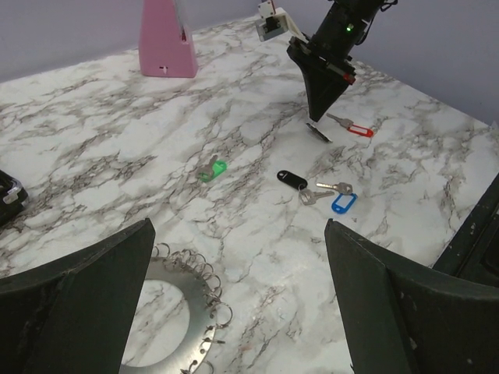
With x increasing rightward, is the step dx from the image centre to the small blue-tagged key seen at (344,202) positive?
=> yes
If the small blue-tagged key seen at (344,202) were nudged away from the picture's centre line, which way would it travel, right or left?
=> right
